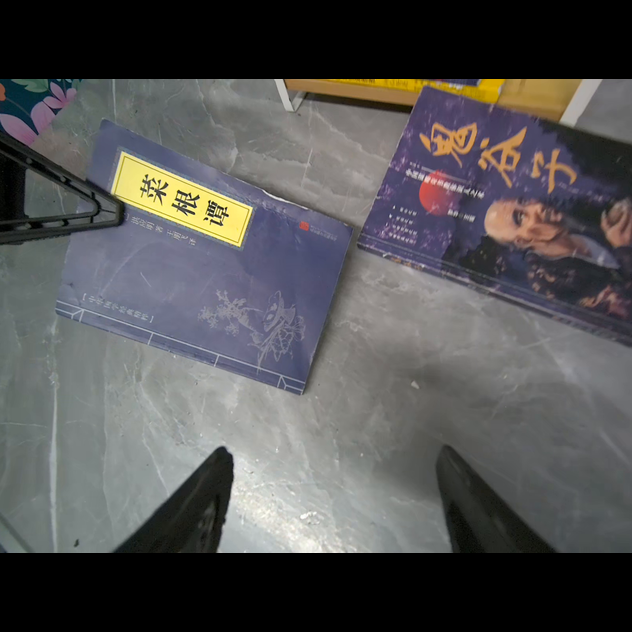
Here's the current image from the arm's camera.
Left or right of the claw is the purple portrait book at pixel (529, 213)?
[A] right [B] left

[A]

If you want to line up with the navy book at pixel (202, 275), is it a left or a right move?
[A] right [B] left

[B]

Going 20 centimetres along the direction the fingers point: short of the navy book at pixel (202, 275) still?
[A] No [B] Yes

[A]

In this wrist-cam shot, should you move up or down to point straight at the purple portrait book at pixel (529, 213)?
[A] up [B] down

[A]

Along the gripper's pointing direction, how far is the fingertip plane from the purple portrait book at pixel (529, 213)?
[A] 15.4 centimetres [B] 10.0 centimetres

[A]

